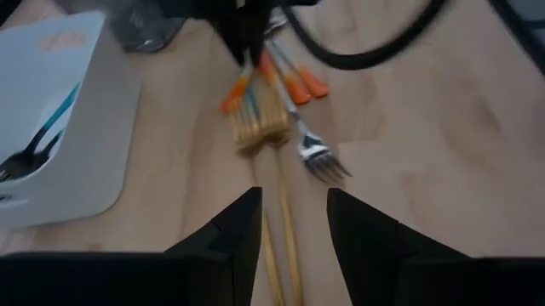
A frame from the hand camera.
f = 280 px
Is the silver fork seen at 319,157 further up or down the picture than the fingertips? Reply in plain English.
In the picture, the silver fork seen at 319,157 appears further up.
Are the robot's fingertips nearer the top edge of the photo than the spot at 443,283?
Yes.
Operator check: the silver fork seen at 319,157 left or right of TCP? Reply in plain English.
Should be right.
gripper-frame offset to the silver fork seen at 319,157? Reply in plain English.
The gripper should go 29 millimeters right, 30 millimeters down and 133 millimeters forward.
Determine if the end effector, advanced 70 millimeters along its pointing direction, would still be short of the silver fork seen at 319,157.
yes
